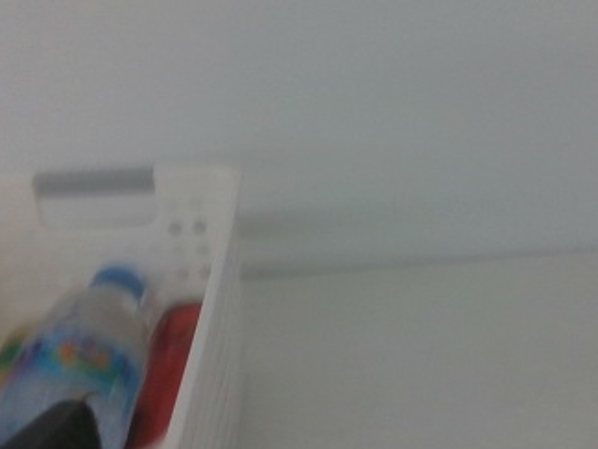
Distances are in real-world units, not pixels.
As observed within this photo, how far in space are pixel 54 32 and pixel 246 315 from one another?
239mm

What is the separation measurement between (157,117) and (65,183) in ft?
0.38

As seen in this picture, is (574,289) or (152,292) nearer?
(152,292)

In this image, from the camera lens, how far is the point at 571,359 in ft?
1.77

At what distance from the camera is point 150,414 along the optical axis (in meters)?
0.46

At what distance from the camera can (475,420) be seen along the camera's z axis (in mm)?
498

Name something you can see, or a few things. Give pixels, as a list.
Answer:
- slim red can (167, 377)

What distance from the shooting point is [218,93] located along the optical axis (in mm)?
604

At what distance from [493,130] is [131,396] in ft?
1.11

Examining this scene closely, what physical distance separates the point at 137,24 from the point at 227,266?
0.763 ft

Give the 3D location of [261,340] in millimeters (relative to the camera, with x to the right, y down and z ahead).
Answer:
(-27, 83, 592)

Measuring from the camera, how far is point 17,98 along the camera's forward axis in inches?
23.84

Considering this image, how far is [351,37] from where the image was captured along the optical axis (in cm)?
58.5

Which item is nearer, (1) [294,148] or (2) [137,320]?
(2) [137,320]

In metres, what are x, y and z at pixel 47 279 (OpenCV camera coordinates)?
(-0.162, 0.036, 0.548)

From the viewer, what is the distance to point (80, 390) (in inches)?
15.83

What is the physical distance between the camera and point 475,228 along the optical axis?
0.66 m

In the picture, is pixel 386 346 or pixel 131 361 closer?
pixel 131 361
